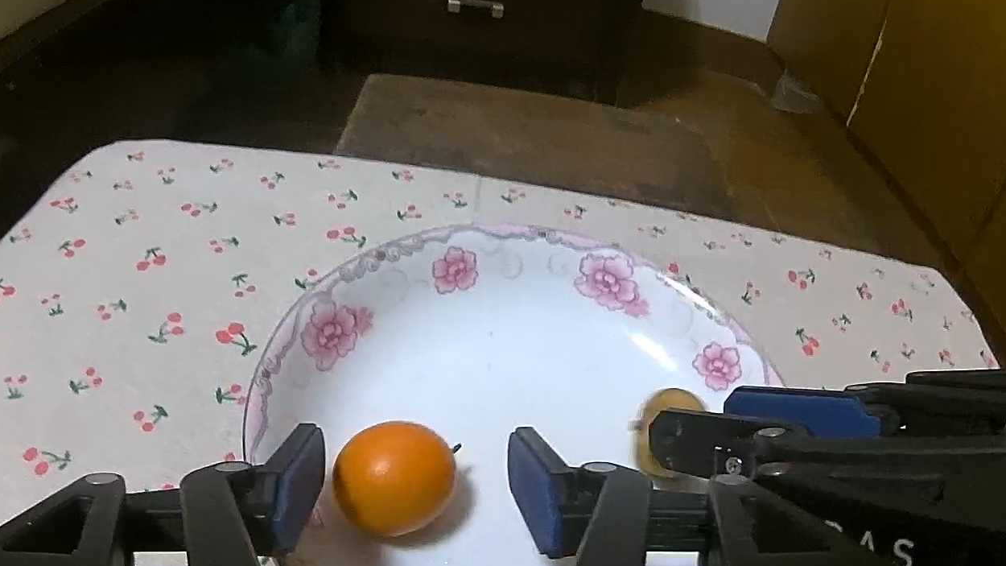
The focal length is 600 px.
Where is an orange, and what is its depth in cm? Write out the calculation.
Pixel: (392, 477)
Edges: (334, 493), (455, 463)
Size in the image = sqrt((455 - 334)^2 + (493 - 463)^2) = 125 px
True size: about 3.5 cm
Distance from the camera = focal length * true size / size in the image = 600 * 3.5 / 125 = 16.8 cm
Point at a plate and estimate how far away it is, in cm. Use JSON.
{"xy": [468, 331], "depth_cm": 23.3}
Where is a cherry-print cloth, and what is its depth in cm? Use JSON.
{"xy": [106, 342], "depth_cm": 22.3}
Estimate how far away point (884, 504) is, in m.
0.075
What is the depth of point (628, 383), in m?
0.222
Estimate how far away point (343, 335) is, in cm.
21.2
